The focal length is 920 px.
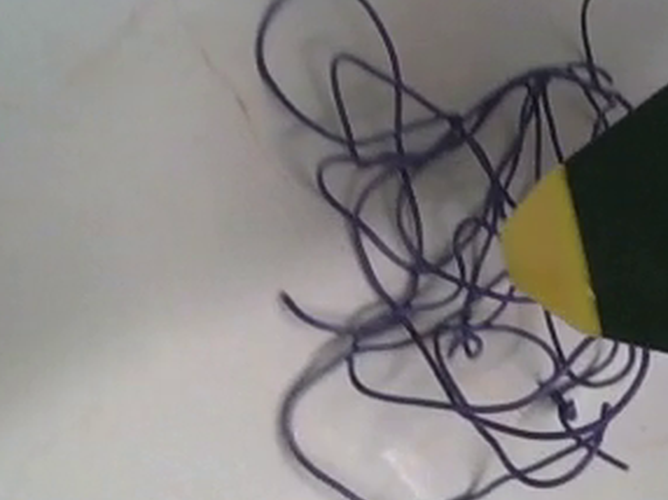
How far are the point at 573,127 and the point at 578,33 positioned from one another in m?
0.036

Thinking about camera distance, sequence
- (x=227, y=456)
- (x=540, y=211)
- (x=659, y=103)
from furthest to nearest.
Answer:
1. (x=227, y=456)
2. (x=540, y=211)
3. (x=659, y=103)

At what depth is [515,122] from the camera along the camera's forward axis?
28.6 cm

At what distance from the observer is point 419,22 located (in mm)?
277

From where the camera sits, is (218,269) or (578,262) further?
(218,269)

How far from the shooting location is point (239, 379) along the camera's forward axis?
9.06 inches

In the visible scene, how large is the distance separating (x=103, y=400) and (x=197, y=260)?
0.040 meters

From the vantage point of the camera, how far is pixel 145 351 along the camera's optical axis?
221 mm

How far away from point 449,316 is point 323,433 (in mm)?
51

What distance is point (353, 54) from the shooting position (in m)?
0.264

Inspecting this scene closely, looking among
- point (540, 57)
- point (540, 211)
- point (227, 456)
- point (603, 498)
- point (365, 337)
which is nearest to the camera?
point (540, 211)

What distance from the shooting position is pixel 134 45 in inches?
9.24

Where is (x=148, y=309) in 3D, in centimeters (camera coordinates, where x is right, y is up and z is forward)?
(-4.4, -1.4, 22.3)

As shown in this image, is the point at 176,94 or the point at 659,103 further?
the point at 176,94

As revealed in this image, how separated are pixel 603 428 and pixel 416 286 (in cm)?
7.7

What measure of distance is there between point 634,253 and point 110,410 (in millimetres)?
121

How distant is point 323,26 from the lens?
10.27 inches

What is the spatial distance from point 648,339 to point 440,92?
12.3 centimetres

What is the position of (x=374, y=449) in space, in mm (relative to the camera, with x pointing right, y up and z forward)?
(11, -52, 243)

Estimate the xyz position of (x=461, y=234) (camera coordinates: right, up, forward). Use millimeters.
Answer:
(38, 5, 268)

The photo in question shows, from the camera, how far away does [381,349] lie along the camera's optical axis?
24.9cm

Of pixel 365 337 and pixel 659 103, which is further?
pixel 365 337

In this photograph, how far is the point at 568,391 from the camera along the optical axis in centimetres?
27.5
